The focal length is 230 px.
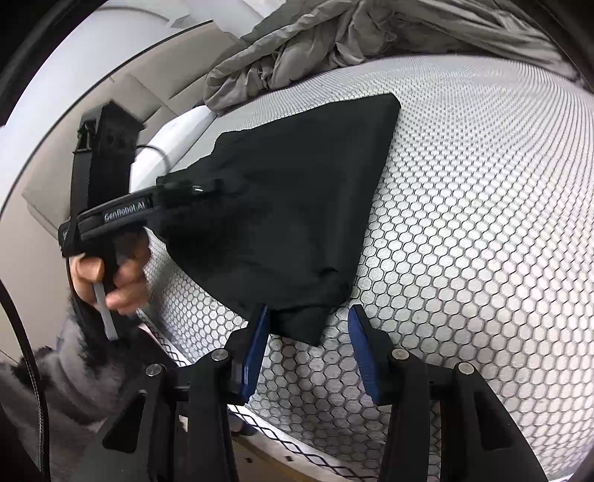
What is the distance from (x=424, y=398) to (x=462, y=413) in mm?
14

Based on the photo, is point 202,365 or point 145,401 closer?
point 145,401

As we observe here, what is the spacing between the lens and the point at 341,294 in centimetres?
12.6

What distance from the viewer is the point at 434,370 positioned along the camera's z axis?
0.200 ft

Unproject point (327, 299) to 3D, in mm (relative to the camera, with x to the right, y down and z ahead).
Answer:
(13, 28, 126)

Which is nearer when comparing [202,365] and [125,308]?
[202,365]

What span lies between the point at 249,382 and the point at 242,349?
0.014 metres

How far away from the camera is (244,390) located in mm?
62

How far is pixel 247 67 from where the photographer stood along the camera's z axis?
1.808ft

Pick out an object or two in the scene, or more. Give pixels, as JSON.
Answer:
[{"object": "honeycomb-patterned mattress", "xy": [482, 222]}, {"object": "crumpled grey duvet", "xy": [371, 33]}, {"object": "white pillow", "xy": [178, 129]}, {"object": "black pants", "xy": [297, 193]}]

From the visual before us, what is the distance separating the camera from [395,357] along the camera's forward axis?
6.8cm

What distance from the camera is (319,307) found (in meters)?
0.127

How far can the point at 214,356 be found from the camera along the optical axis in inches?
2.76

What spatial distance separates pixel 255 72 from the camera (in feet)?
1.849

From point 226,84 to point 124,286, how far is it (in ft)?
2.516

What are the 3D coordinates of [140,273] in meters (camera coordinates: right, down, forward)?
(-0.147, 0.021, 0.167)

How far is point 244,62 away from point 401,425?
2.714 ft
